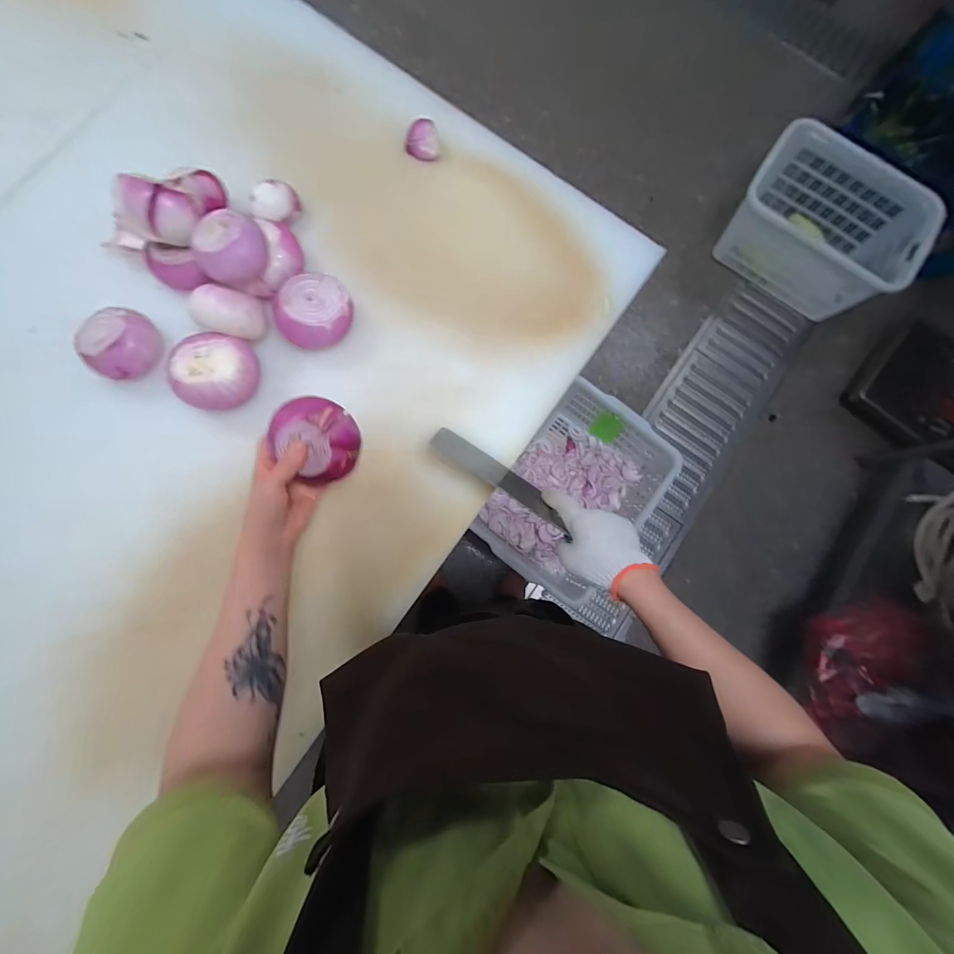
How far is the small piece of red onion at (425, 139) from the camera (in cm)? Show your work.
Opposite edges: (422, 117), (423, 162)
Actual size ≈ 6.5 cm
Size in the image = √((423 - 422)² + (162 - 117)²) = 45 px
Focal length ≈ 400 px
Depth = focal length · actual size / size in the image = 400 · 6.5 / 45 = 57.8 cm
